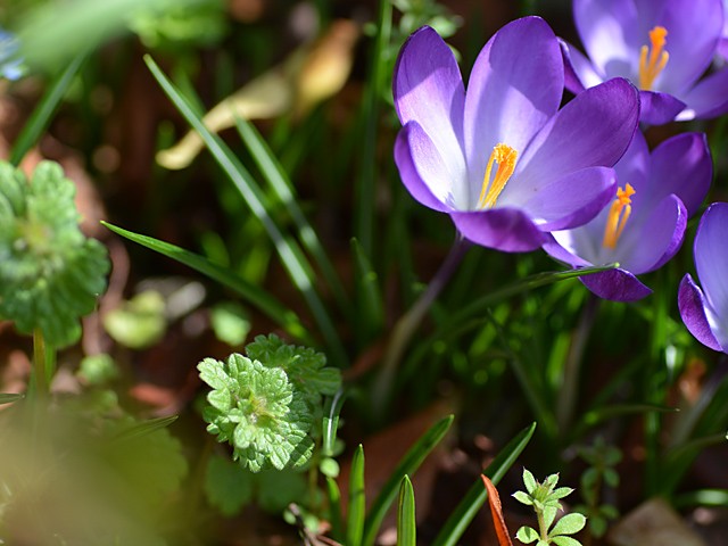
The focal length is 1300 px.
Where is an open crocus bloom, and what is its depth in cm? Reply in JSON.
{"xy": [507, 135], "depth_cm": 27.5}
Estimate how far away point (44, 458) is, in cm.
26.5
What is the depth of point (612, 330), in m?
0.322
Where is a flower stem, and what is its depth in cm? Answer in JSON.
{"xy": [414, 322], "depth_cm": 29.3}
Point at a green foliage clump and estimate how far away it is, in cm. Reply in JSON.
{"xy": [267, 402], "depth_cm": 25.0}
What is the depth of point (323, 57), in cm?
38.0
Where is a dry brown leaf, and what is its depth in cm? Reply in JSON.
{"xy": [278, 90], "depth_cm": 37.3}
